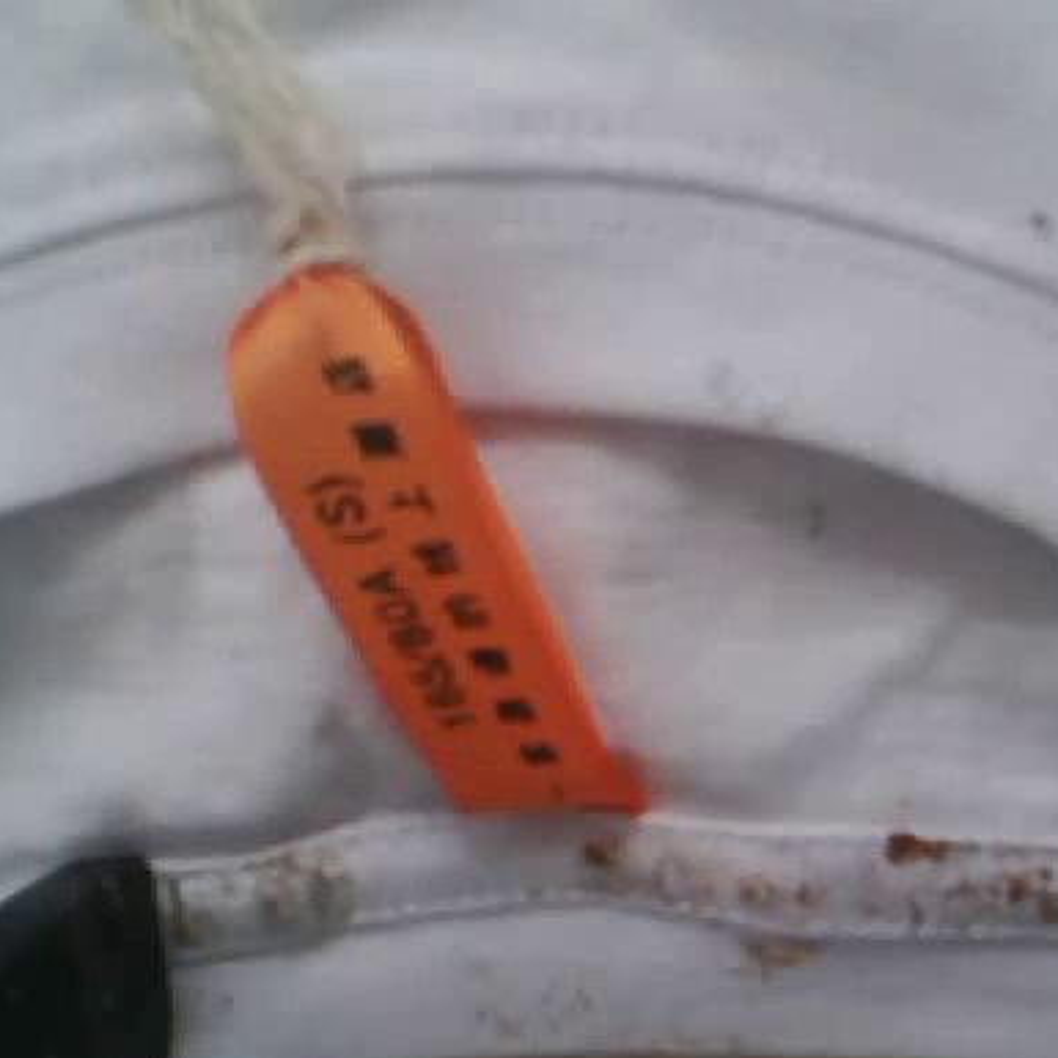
> How far does the orange neck tag located at (435, 589) extend at its longest? I need it in cm. Answer in JSON.
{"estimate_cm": 4.4}
> How far back from the lens is the orange neck tag located at (435, 589)? I need it in cm. Answer in JSON.
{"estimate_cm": 9.4}
> To pick up the orange neck tag located at (435, 589), how wide is it across? I need it in cm. Answer in JSON.
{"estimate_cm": 1.3}
